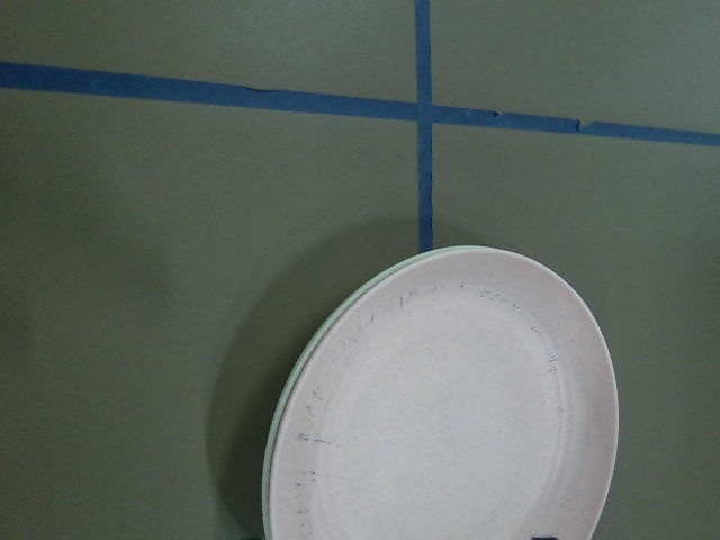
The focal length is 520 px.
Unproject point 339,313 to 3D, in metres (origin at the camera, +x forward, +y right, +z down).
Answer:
(0.251, -0.010, 0.019)

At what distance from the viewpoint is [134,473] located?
0.24 metres

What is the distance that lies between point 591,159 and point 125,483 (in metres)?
0.34

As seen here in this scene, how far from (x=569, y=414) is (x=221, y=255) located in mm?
241

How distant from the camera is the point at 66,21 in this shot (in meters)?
0.21

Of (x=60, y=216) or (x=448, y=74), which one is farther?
(x=448, y=74)

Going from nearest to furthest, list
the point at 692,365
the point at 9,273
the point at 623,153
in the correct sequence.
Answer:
1. the point at 9,273
2. the point at 623,153
3. the point at 692,365

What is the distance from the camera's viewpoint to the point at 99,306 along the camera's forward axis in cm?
22.8

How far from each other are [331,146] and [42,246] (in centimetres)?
14.0

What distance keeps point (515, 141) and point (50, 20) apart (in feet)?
0.83

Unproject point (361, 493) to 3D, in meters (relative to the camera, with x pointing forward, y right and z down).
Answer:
(0.277, 0.001, 0.116)

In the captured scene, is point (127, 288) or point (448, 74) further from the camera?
point (448, 74)

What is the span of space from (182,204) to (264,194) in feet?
0.13

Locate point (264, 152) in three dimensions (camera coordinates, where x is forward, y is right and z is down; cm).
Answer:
(25.6, -4.7, -5.9)

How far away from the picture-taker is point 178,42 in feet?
0.77

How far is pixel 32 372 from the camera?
0.22m

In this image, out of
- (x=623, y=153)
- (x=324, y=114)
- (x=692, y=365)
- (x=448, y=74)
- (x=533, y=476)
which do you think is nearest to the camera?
(x=324, y=114)

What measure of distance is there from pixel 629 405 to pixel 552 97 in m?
0.24

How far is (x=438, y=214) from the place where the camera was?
1.002 ft

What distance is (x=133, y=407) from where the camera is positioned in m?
0.24

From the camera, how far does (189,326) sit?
24.6 cm

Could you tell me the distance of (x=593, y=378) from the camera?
33.1 cm

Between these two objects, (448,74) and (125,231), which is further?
(448,74)
